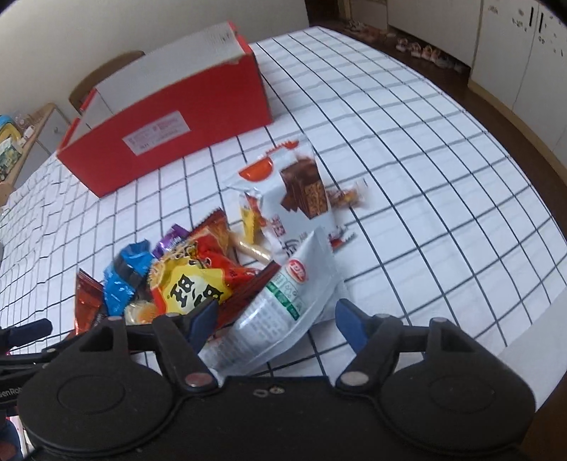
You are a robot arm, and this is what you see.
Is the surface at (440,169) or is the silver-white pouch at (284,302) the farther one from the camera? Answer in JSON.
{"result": "surface at (440,169)"}
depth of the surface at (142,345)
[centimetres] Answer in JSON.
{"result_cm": 7.9}
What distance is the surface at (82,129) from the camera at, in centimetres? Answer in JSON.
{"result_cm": 29.1}
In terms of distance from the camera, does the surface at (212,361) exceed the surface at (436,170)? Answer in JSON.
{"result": false}
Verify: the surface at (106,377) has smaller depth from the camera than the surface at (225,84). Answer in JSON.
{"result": true}
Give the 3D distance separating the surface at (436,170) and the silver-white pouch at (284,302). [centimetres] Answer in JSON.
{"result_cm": 21.3}
